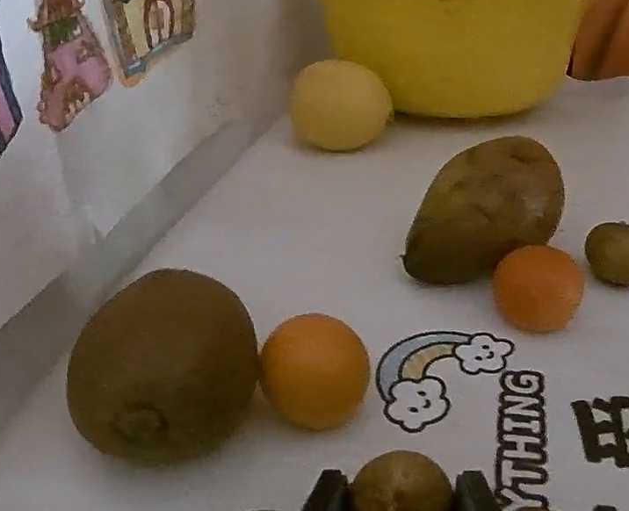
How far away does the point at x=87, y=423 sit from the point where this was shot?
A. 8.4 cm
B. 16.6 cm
B. 16.6 cm
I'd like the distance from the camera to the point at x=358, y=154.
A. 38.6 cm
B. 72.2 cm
A. 38.6 cm
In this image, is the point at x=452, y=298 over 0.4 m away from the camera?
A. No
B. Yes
A. No
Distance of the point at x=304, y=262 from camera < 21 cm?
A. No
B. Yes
A. No
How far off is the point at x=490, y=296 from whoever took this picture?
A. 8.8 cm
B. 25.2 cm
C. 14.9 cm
B. 25.2 cm
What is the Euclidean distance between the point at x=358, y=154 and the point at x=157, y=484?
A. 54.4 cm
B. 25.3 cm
B. 25.3 cm
